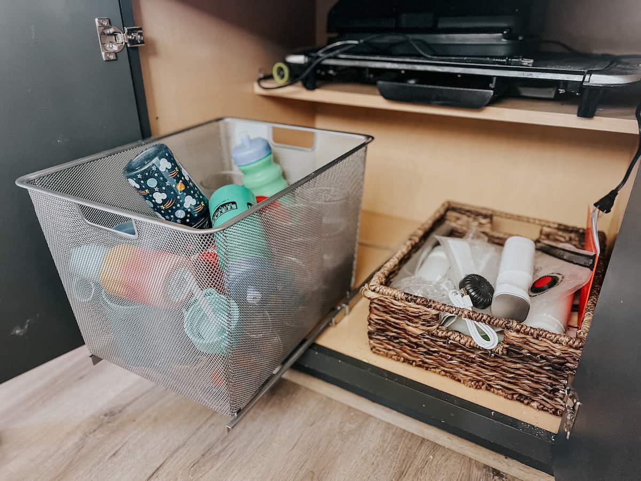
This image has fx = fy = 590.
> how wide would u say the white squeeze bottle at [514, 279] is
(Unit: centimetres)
5.2 centimetres
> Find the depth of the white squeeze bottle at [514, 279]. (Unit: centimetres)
90.3 centimetres
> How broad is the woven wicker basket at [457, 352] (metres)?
0.319 metres
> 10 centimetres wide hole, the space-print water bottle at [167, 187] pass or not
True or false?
true
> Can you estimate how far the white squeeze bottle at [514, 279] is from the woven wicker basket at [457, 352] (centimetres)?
14.6 centimetres
